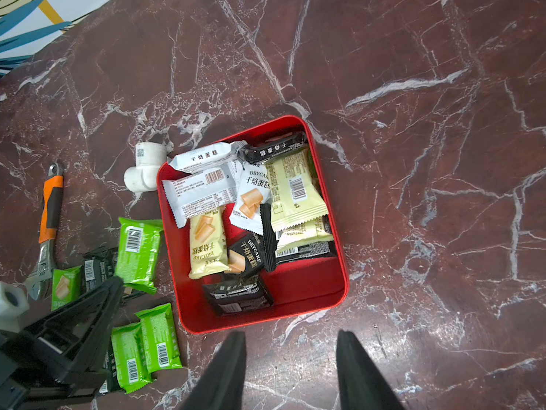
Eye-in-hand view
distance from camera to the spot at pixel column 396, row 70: 28 cm
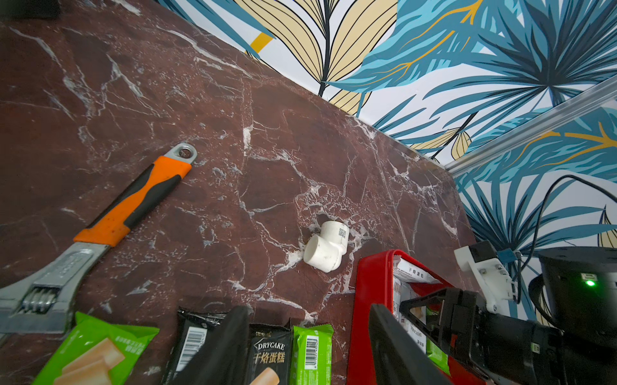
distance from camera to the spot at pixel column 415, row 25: 37 cm
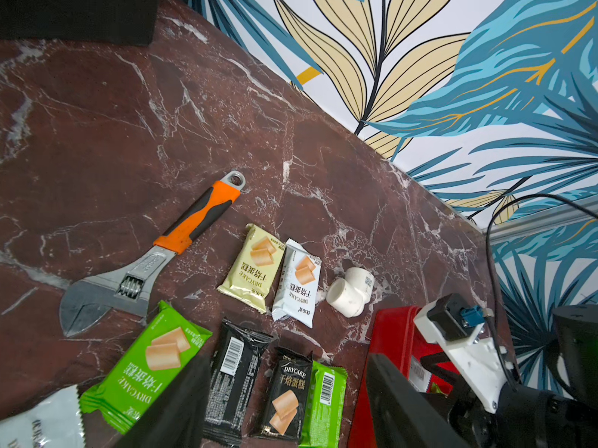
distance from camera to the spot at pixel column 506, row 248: 73 cm
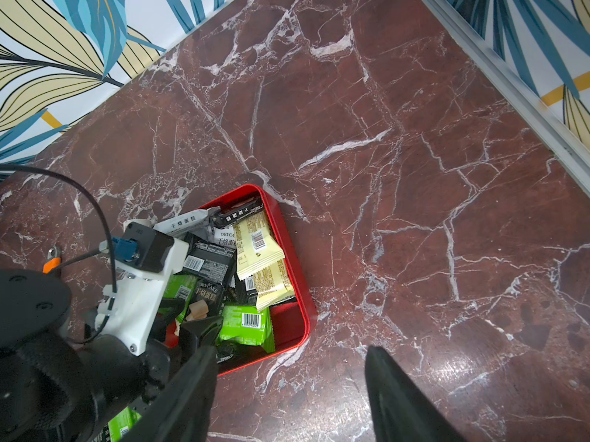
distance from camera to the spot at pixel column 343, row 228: 33 cm
